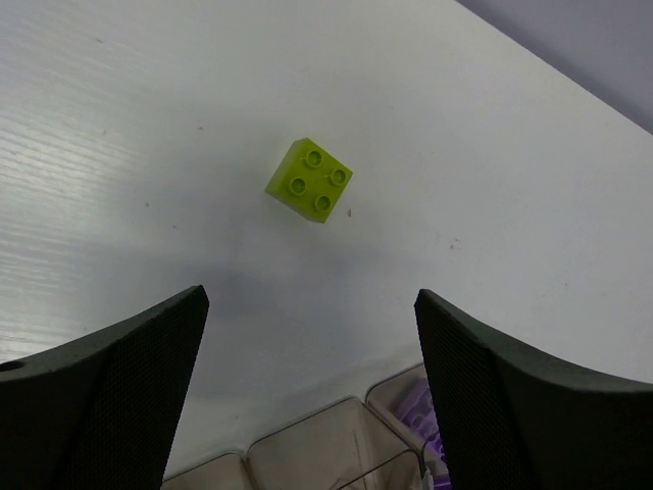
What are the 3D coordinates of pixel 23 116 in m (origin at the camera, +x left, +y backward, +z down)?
(0.124, -0.163, -0.054)

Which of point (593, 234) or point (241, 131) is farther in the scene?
point (593, 234)

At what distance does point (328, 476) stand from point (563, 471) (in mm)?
216

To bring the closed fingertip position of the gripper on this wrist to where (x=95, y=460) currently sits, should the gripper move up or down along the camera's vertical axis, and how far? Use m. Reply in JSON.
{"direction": "down", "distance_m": 0.026}

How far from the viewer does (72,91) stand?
169 mm

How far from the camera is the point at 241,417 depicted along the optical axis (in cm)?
21.9

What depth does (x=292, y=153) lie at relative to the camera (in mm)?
203

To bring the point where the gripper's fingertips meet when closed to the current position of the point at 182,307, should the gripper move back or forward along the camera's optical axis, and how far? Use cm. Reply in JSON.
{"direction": "back", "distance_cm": 2.2}

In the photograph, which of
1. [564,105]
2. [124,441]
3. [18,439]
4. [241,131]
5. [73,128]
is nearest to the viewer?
[18,439]

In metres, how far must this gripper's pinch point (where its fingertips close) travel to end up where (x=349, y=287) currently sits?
0.090

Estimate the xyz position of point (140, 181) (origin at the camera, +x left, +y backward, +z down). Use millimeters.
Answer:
(86, -184, -31)

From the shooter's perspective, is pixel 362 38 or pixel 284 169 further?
pixel 362 38

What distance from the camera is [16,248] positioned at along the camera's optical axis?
168 millimetres

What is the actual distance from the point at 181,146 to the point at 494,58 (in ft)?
0.681

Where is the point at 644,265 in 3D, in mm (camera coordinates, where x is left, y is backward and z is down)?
(-291, -359, 17)

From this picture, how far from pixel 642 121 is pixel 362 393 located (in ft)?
1.053

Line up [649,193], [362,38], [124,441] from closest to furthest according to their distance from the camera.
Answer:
[124,441], [362,38], [649,193]

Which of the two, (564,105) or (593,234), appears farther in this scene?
(593,234)

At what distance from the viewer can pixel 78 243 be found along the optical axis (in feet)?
0.579

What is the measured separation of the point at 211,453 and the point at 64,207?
145 mm

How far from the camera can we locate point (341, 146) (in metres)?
0.223

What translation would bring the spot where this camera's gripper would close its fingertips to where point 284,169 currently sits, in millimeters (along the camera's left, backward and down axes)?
(14, -50, -56)

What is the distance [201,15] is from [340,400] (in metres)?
0.221

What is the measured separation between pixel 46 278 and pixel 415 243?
19.7cm

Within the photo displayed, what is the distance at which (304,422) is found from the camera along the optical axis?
9.19 inches

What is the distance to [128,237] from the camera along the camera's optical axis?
0.606ft

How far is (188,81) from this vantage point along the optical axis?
0.613ft
